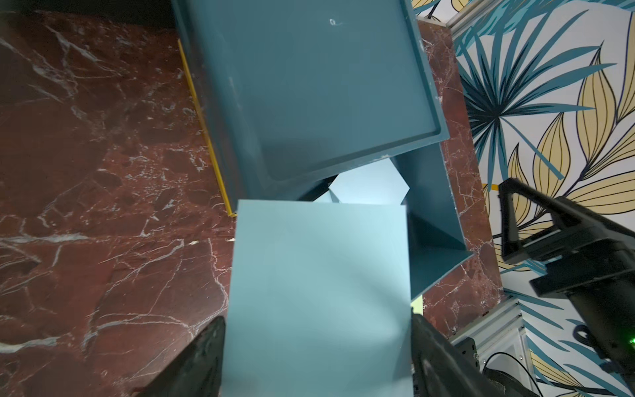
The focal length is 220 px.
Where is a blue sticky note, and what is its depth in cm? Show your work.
Position in the image: (318, 335)
Edge pixels: (229, 298), (409, 298)
Size in pixels = 409 - 229 = 180 px
Physical size: about 7.2 cm
Depth = focal length * physical size / size in pixels = 220 * 7.2 / 180 = 8.8 cm
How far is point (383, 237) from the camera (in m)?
0.094
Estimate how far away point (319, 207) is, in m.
0.093
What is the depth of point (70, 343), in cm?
24.6
